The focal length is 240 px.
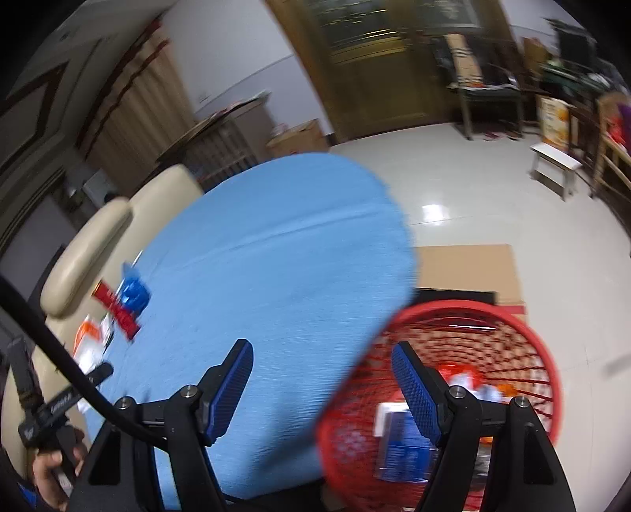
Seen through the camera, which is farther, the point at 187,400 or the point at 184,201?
the point at 184,201

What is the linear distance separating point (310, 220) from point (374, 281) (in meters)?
0.158

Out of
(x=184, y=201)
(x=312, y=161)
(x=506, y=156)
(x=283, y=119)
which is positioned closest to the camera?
(x=312, y=161)

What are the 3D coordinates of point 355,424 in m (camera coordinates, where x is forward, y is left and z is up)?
(0.229, -0.040, -0.162)

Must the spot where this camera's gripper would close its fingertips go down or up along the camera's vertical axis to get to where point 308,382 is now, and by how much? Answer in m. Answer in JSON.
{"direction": "down", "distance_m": 0.051}

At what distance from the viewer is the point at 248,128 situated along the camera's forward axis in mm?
1845

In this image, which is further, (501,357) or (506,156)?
(506,156)

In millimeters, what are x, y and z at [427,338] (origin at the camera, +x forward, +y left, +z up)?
(261, -129, -72)

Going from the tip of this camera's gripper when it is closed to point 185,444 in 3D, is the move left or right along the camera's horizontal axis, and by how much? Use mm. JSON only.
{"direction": "left", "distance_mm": 38}

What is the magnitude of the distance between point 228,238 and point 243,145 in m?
1.889

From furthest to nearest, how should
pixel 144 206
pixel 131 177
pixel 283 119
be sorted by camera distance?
pixel 131 177
pixel 283 119
pixel 144 206

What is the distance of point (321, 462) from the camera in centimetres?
17.5

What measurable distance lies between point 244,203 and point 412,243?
0.398 metres

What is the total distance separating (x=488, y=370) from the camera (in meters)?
0.233

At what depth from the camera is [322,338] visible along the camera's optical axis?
0.213 metres

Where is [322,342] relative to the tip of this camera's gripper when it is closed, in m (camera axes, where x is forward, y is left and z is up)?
(0.081, -0.002, -0.021)

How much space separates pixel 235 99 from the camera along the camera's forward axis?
2035 mm

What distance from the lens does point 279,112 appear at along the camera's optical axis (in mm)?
2142

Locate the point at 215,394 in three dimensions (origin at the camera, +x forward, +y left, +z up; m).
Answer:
(0.073, 0.036, -0.042)

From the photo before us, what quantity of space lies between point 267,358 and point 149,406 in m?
0.161

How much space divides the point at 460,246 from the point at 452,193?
1.014 meters

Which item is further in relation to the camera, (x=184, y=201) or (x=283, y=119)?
(x=283, y=119)

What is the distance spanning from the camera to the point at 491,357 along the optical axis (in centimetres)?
22.4

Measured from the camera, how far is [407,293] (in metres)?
0.239

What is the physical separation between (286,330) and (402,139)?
2318 millimetres

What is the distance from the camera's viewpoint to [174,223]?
72.8cm

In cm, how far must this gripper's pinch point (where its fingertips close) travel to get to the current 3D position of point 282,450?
11.6
